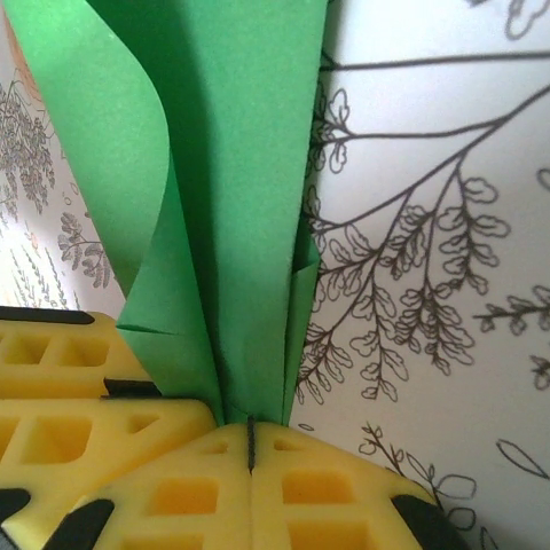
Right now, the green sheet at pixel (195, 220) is 5 cm from the gripper tips.
